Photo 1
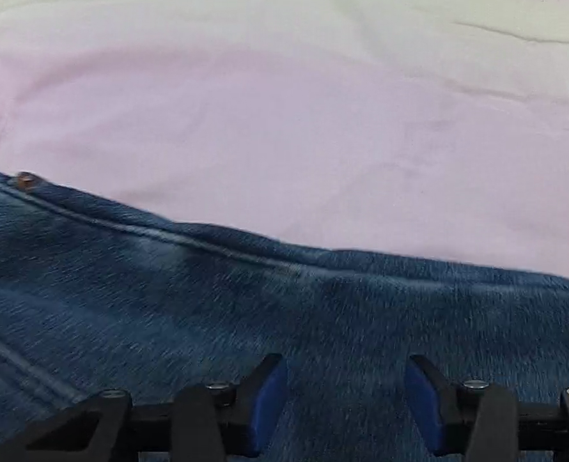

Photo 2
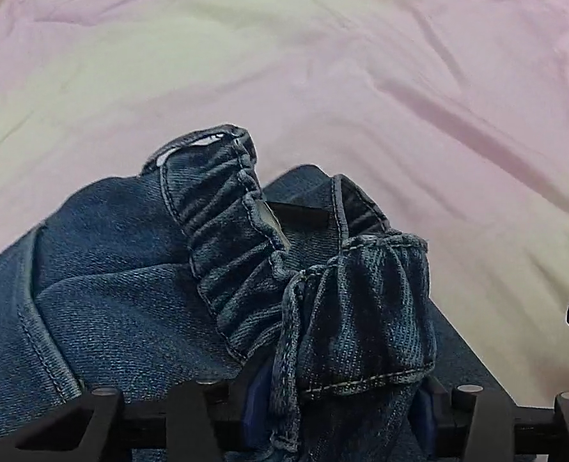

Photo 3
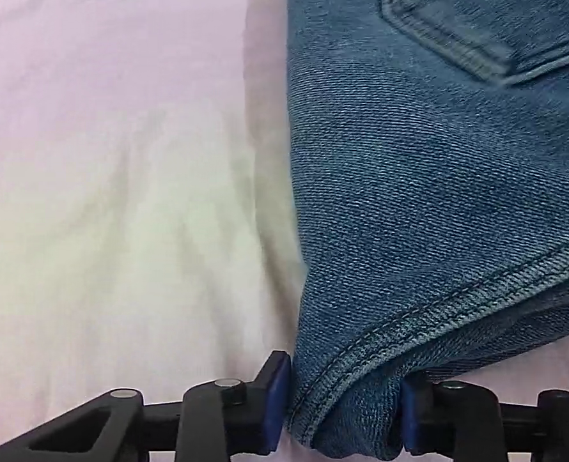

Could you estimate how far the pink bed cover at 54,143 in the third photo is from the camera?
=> ~0.190 m.
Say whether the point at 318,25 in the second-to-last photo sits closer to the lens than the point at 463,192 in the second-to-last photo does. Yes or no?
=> No.
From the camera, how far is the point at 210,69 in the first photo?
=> ~0.292 m.
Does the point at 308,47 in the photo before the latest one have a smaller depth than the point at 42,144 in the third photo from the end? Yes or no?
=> No.
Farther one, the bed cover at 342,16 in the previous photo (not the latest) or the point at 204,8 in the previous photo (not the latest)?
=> The point at 204,8 in the previous photo (not the latest).
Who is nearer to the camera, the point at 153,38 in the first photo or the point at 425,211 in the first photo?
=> The point at 425,211 in the first photo.
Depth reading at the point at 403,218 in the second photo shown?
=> ~0.240 m.
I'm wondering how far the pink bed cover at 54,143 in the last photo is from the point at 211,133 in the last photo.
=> ~0.070 m.
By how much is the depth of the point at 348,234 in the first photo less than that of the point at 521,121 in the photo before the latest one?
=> 0.057 m.
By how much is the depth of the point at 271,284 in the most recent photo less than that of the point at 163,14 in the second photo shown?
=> 0.298 m.
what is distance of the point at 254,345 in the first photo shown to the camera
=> ~0.155 m.
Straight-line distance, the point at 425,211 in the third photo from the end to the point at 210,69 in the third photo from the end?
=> ~0.163 m.
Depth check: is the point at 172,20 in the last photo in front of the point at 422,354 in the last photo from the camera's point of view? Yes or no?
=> No.
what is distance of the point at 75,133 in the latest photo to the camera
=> ~0.192 m.
